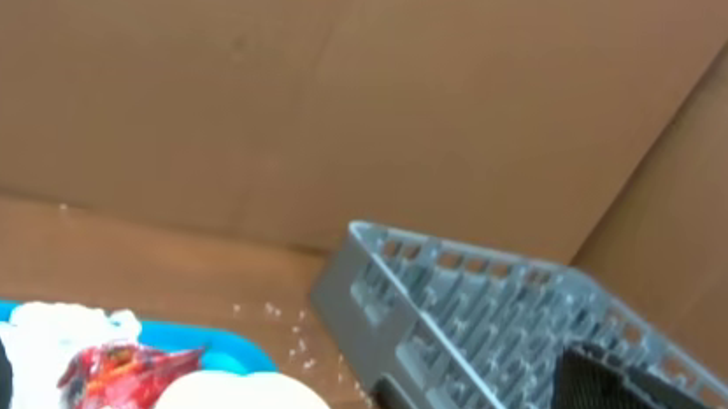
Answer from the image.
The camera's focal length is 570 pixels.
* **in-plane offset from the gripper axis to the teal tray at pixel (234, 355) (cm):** left by 4.6, down by 31.3
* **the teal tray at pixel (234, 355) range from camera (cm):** 51.6
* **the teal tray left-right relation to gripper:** left
